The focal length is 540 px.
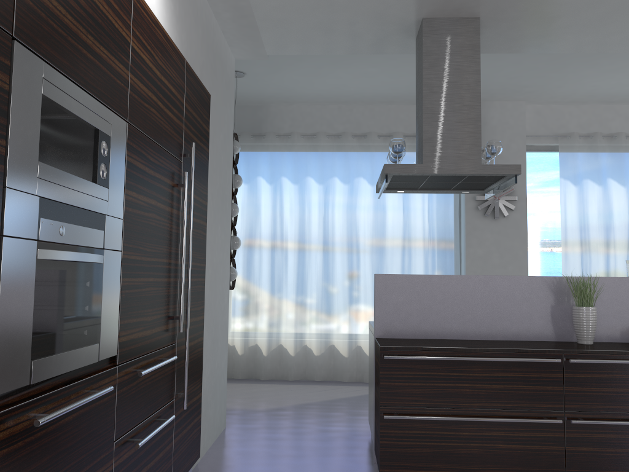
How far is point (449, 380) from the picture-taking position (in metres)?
3.30

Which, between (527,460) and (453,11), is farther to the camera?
(453,11)

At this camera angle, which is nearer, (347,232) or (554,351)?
(554,351)

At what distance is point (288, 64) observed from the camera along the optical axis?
573cm

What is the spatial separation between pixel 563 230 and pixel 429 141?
142 inches

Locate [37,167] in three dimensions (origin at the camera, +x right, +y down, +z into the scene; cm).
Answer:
(-81, -20, 160)

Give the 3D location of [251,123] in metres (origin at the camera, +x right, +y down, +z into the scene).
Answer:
(-0.82, -1.46, 7.07)

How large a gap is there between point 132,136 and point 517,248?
5.43m

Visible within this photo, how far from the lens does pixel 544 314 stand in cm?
377

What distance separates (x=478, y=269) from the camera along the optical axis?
6641 mm

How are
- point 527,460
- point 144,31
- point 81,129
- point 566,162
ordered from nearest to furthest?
point 81,129
point 144,31
point 527,460
point 566,162

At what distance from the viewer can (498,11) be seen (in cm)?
393

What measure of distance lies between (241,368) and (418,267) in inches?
99.2

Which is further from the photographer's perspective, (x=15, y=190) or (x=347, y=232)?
(x=347, y=232)

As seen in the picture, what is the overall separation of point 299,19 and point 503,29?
1.58 m

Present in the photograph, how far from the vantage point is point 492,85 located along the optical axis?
20.5 feet

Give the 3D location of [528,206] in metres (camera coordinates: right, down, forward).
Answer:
(2.73, -0.37, 6.95)

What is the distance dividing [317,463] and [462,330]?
4.44 ft

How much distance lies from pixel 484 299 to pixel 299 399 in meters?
2.65

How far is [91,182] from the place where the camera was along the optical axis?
6.38 ft

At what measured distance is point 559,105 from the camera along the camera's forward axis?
6907mm

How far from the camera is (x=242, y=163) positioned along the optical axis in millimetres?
6934

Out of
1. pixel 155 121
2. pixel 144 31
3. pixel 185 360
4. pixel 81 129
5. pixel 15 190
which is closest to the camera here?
pixel 15 190
